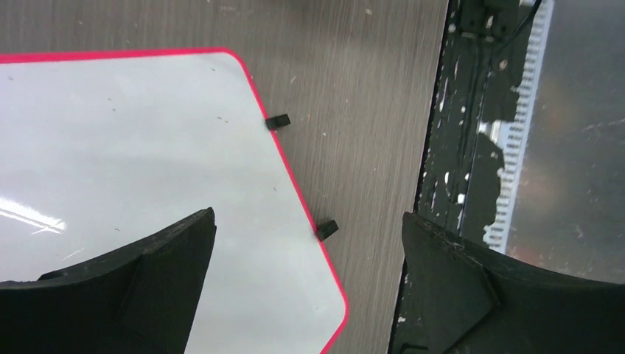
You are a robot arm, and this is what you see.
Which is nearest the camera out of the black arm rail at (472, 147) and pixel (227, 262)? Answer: It looks like pixel (227, 262) is nearer.
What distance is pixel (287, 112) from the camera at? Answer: It's 39.4 centimetres away.
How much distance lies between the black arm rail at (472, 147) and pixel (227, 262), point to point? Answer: Straight line: 32.8 centimetres.
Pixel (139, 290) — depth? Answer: Its depth is about 8.4 centimetres.
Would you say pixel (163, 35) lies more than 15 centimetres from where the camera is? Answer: Yes
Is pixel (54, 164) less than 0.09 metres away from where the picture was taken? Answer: No
